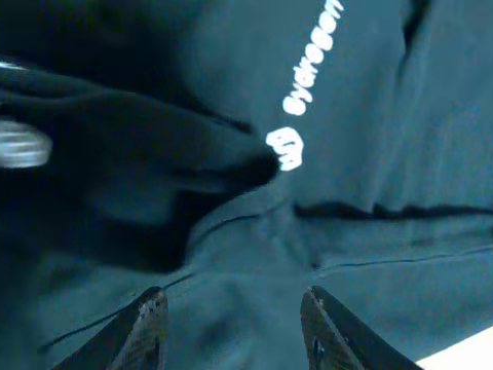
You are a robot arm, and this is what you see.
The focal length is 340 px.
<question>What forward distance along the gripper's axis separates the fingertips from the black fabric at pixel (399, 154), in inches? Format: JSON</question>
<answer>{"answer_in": 6.0}</answer>
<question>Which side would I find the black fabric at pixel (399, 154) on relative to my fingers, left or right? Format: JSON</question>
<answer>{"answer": "right"}</answer>
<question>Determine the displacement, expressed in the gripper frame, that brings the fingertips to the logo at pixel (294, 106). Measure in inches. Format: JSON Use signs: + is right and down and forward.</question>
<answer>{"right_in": 1.3, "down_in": -1.2, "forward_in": 4.7}</answer>
